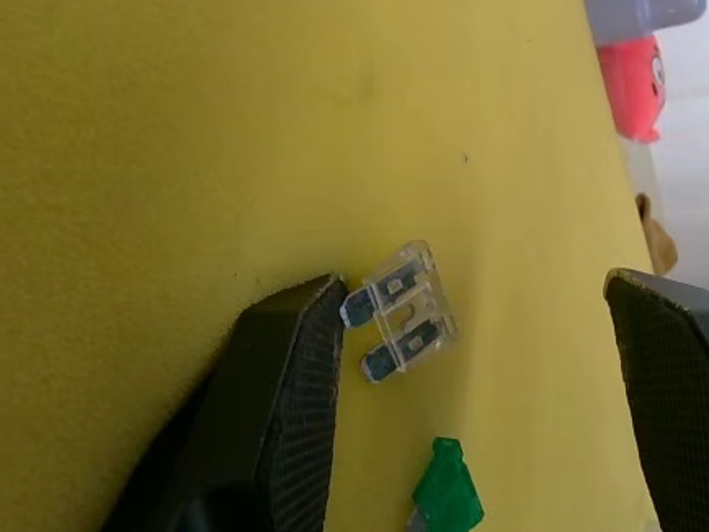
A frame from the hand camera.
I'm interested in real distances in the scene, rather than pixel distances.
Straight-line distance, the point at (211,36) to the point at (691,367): 7.0 centimeters.
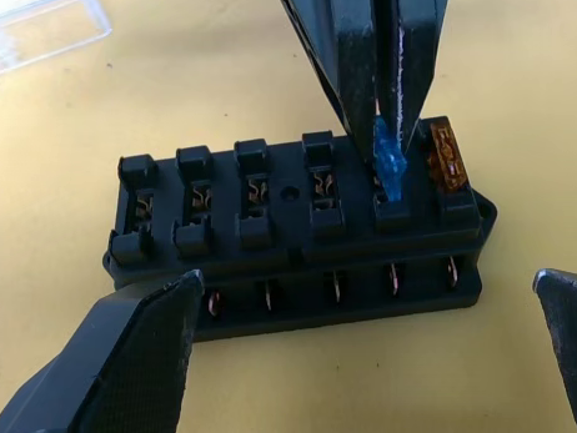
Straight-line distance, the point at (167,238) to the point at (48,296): 5.5 centimeters.
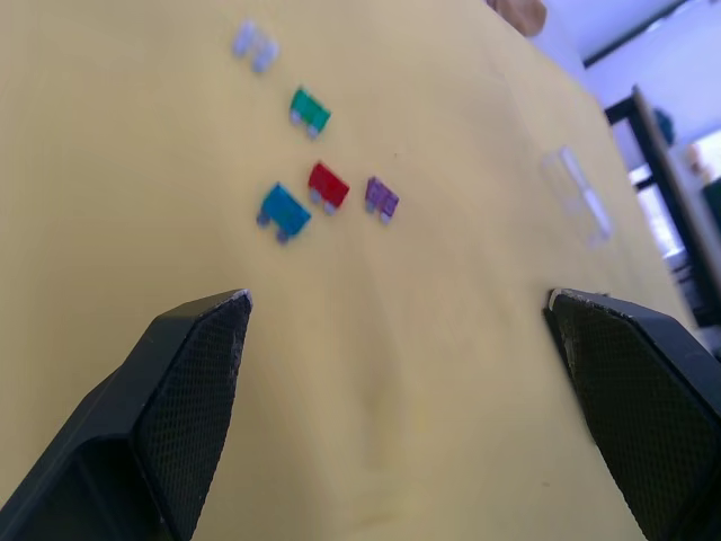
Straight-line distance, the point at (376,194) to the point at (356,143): 3.0 centimeters.
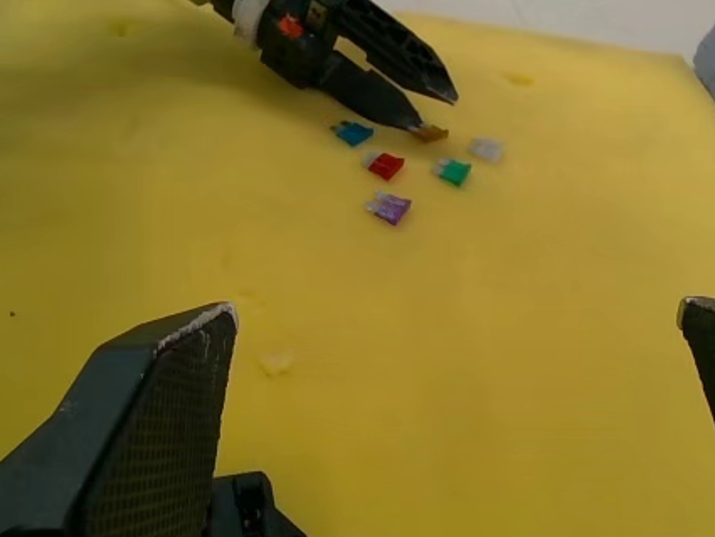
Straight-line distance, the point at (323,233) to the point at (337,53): 13.1 centimeters.
